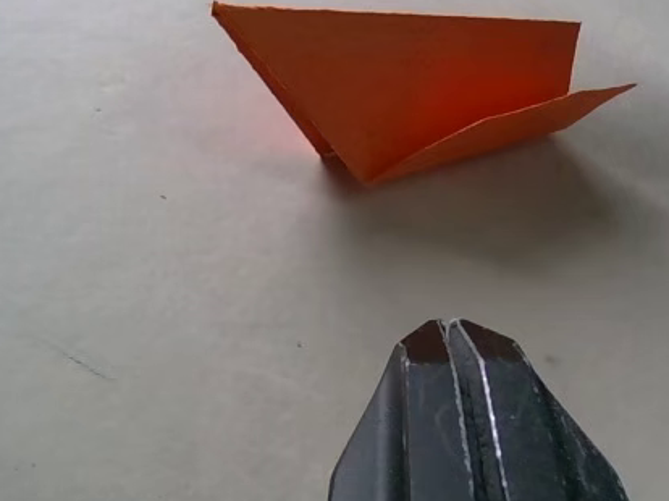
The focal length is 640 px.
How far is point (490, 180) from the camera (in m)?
0.211
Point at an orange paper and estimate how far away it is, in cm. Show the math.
Pixel: (396, 94)
Endpoints: (416, 169), (424, 15)
Size in pixels = √((424 - 416)² + (169 - 15)²) = 154 px
Real size ≈ 4.6 cm
Distance from the camera = focal length · real size / size in pixels = 640 · 4.6 / 154 = 19.1 cm
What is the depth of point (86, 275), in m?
0.148
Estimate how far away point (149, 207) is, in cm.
16.5
